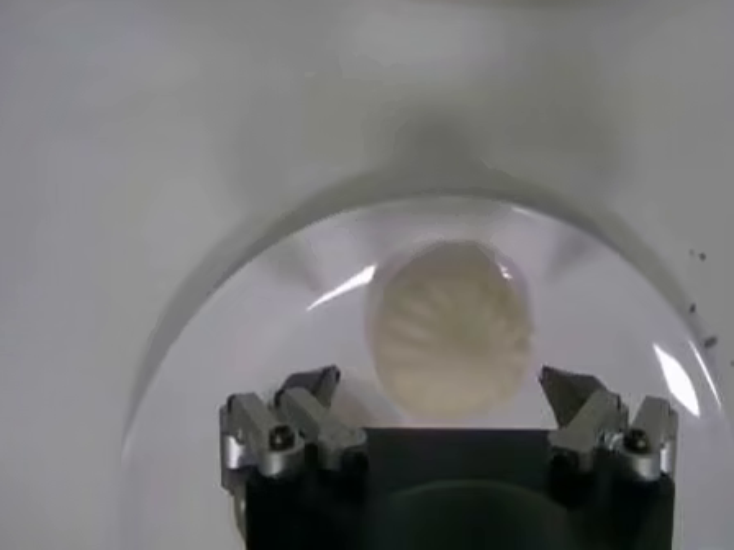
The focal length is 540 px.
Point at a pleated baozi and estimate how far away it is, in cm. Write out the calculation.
Pixel: (451, 329)
Endpoints: (366, 329), (531, 329)
Span in the image = 531 - 366 = 165 px
Physical span ≈ 8.4 cm
Distance from the camera = focal length * physical span / span in the image = 540 * 8.4 / 165 = 27.5 cm
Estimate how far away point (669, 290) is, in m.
0.290
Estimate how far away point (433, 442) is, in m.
0.160
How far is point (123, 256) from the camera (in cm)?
26.4
